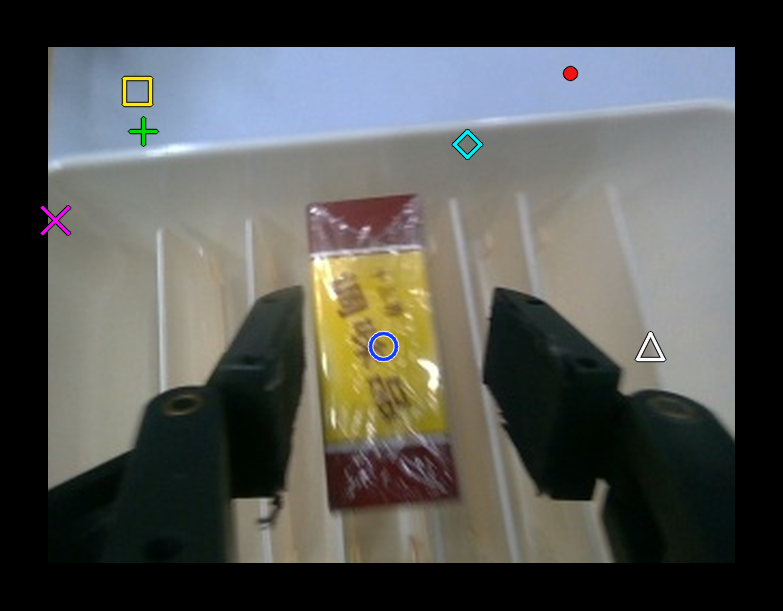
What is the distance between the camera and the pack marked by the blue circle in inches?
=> Roughly 3.5 inches.
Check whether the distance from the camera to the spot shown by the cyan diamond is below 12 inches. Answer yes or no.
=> yes
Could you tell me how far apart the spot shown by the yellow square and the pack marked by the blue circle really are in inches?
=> The distance is about 9.3 inches.
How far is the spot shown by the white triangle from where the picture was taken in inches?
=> 6.2 inches, roughly.
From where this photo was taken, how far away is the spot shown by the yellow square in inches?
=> Somewhere near 9.4 inches.
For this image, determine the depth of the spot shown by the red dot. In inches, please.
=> Roughly 10.3 inches from the viewpoint.
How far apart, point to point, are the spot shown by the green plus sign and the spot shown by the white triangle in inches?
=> I get 9.8 inches.
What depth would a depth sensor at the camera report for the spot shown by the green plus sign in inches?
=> About 9.2 inches from the camera.
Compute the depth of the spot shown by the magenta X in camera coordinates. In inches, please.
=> The camera is 5.3 inches from the spot shown by the magenta X.
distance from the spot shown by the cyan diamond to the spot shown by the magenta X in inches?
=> Around 5.1 inches, point to point.
